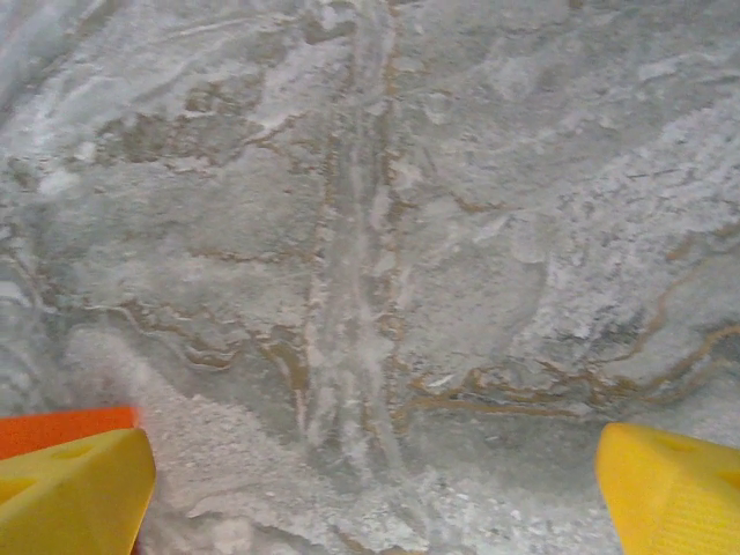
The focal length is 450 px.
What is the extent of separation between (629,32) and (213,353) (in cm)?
20.9

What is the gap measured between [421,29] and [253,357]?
155 millimetres

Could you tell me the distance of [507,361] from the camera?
0.16 metres

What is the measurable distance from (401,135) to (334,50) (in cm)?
5.3

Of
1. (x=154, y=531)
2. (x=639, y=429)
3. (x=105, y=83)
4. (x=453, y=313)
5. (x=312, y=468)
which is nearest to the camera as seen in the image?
(x=639, y=429)

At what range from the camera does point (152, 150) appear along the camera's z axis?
0.24 metres

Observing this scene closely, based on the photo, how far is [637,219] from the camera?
143mm

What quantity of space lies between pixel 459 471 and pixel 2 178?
33.8 centimetres

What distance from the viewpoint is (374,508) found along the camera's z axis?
17.6 centimetres

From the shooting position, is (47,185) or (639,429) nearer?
(639,429)

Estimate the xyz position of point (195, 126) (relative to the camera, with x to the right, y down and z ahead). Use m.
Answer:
(-0.088, -0.076, 0.226)

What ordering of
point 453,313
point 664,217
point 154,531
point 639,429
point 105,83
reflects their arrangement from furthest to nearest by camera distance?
point 105,83 > point 154,531 > point 453,313 > point 664,217 > point 639,429

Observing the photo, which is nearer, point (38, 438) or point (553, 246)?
point (553, 246)

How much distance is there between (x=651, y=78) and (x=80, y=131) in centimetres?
29.1

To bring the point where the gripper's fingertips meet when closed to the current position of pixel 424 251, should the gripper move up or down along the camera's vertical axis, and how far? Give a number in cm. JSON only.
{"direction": "up", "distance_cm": 4.6}

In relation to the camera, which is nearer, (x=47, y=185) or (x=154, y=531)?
(x=154, y=531)

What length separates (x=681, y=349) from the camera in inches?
5.36

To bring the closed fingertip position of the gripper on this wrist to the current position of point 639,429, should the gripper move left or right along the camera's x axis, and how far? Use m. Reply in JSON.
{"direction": "right", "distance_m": 0.050}

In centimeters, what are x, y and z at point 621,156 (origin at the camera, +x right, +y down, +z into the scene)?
(8.1, -4.0, 14.6)

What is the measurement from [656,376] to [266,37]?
21.1 centimetres

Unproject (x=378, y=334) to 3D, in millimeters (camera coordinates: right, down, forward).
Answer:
(3, 22, 178)

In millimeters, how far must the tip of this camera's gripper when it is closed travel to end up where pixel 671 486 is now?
52

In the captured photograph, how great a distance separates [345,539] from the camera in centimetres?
18.0

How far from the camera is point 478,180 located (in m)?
0.17

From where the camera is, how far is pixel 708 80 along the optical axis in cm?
13.7

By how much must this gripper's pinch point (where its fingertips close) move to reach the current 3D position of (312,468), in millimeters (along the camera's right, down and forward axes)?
(-26, 44, 95)

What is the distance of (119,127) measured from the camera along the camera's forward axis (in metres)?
0.25
